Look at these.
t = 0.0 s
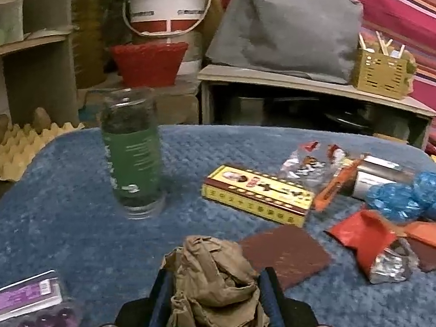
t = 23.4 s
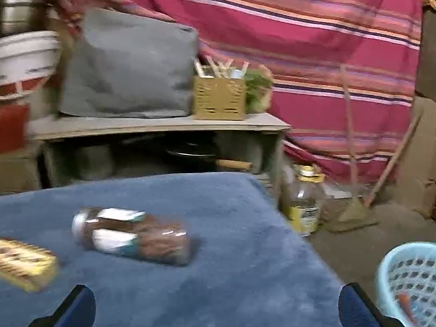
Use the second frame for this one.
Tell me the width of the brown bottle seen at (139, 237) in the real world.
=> Approximately 6.0 centimetres.
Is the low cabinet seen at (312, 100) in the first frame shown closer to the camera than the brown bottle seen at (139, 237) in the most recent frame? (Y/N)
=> N.
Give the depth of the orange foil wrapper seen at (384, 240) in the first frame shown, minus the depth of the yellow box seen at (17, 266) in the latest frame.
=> -7.9 centimetres.
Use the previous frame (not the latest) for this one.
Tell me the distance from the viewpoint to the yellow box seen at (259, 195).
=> Approximately 32.1 centimetres.
